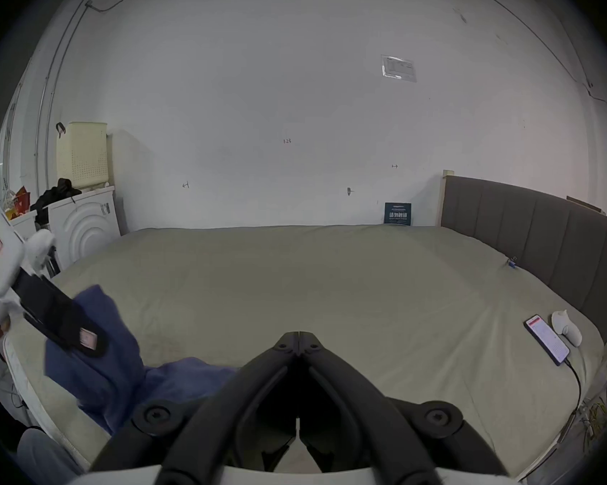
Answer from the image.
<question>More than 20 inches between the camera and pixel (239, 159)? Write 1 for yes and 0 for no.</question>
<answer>1</answer>
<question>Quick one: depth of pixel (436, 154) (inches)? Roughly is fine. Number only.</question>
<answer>39</answer>
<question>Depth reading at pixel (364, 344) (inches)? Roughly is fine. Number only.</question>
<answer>13</answer>
